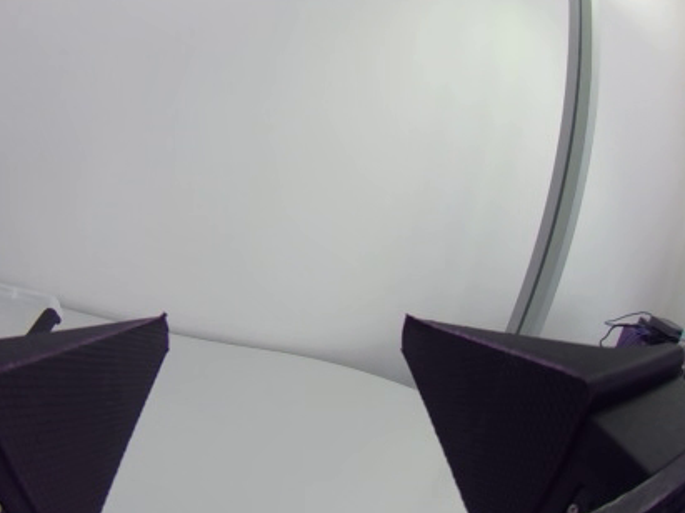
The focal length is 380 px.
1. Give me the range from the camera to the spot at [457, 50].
71.9 cm
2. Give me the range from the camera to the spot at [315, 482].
44.7 cm
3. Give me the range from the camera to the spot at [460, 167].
79.3 cm
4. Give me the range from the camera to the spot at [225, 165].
66.7 cm
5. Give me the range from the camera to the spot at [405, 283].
83.5 cm
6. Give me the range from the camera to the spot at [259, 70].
63.1 cm
